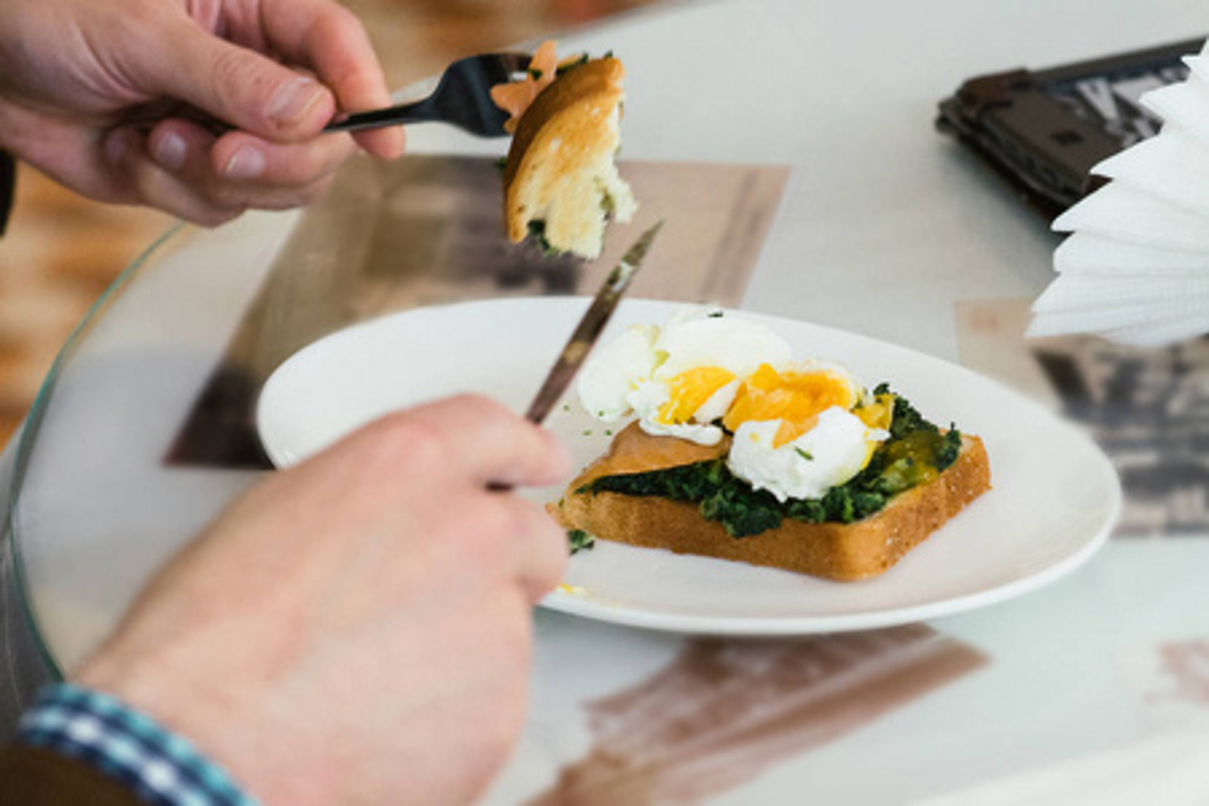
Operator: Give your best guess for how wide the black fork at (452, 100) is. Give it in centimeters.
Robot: 2.1 centimeters
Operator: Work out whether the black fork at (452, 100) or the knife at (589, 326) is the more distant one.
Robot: The black fork
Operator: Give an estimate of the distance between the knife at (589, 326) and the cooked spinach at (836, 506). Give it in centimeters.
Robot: 10.1 centimeters
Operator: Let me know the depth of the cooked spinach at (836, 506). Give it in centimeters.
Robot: 68.7 centimeters
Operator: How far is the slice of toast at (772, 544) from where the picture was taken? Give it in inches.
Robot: 27.1 inches
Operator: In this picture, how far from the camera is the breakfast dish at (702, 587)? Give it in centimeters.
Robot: 68.6 centimeters
